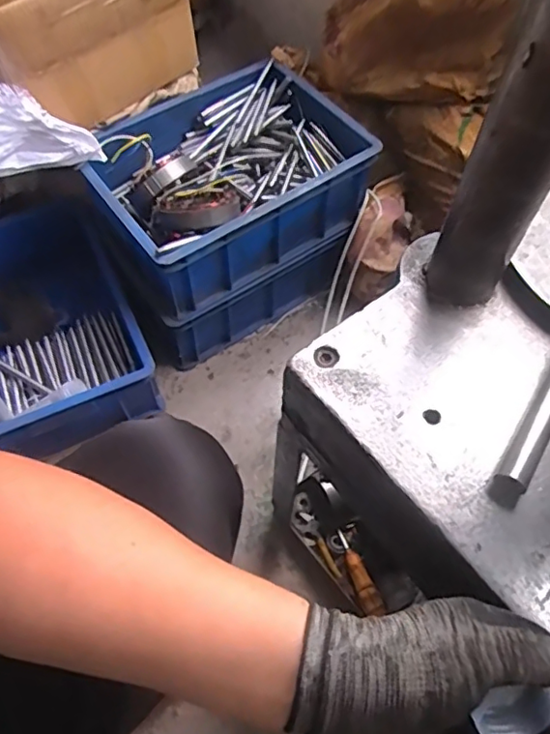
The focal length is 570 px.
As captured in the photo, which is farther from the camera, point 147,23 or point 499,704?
point 147,23

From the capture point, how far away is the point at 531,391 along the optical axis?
0.48 m

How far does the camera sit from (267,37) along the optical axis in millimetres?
1538

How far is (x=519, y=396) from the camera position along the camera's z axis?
48.3cm

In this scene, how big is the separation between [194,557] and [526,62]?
0.36 metres

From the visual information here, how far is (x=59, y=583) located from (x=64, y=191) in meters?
0.83

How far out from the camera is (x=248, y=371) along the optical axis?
3.339 feet

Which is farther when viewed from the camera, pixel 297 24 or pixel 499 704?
pixel 297 24

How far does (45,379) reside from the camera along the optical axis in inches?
35.98

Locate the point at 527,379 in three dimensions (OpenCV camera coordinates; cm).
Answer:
(21.7, 1.1, 49.1)

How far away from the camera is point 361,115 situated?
44.15 inches

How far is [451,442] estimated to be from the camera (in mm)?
461

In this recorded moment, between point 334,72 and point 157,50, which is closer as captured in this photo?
point 157,50

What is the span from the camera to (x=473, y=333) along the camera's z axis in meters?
0.52

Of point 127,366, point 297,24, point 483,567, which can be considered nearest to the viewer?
point 483,567

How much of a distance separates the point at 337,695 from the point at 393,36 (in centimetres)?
95.9

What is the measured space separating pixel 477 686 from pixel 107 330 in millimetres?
802

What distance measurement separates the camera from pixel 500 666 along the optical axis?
0.28 meters

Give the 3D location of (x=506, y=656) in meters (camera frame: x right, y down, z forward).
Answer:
(0.116, 0.146, 0.288)

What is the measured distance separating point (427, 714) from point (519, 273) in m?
0.39

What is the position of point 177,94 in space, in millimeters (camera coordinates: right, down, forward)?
(-166, -460, 961)

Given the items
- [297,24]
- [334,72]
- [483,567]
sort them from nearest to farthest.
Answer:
[483,567] → [334,72] → [297,24]

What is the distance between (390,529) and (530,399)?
0.43 metres
